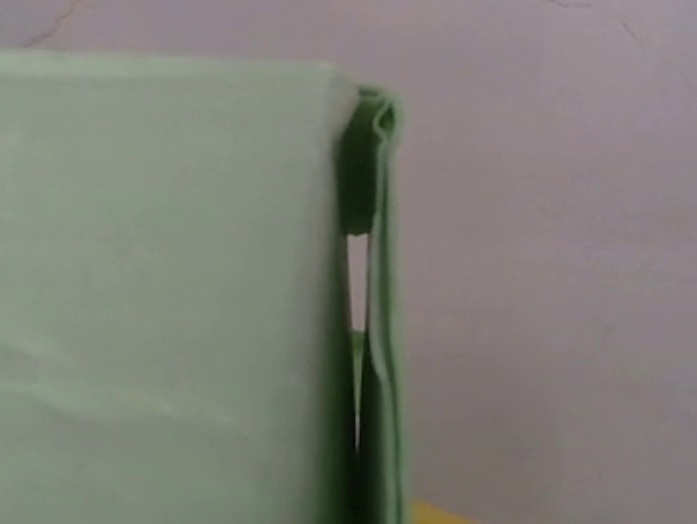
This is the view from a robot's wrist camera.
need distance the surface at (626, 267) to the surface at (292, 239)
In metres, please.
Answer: Just about 0.062 metres.
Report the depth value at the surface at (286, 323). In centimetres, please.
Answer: Maybe 14.3 centimetres.
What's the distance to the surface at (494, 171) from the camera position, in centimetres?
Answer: Roughly 15.1 centimetres.
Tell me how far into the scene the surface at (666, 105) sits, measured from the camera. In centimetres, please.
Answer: That's 14.9 centimetres.
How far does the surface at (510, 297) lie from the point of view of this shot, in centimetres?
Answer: The depth is 14.7 centimetres.
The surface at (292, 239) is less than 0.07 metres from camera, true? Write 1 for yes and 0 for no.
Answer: 0
